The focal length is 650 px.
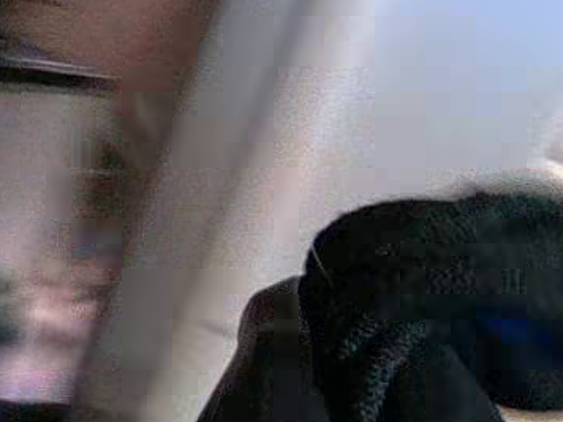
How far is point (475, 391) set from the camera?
66 mm

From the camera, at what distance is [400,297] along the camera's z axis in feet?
0.23

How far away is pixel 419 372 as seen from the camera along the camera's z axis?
65 mm

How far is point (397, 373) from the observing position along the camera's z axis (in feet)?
0.21

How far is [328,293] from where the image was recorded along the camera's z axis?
7.3 cm

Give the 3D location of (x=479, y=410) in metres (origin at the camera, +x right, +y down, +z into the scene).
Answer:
(0.020, 0.020, 0.064)

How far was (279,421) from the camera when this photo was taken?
2.35 inches

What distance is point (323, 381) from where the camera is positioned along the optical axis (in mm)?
65

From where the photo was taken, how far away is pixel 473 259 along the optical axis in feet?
0.25

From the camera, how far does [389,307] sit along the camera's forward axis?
68 mm

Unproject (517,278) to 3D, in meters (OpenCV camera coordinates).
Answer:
(0.029, 0.008, 0.079)

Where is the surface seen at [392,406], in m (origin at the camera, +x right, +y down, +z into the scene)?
(0.011, 0.019, 0.063)
